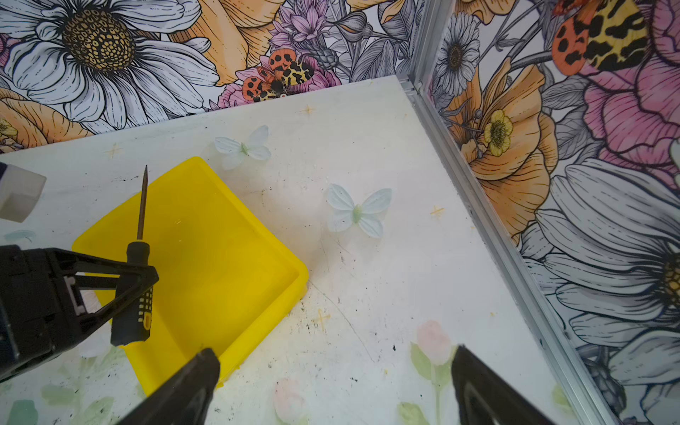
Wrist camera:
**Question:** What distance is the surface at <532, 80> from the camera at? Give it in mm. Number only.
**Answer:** 314

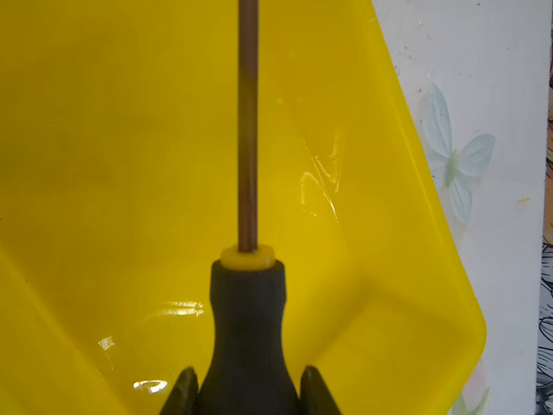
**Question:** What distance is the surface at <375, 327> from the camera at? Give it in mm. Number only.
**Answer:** 224

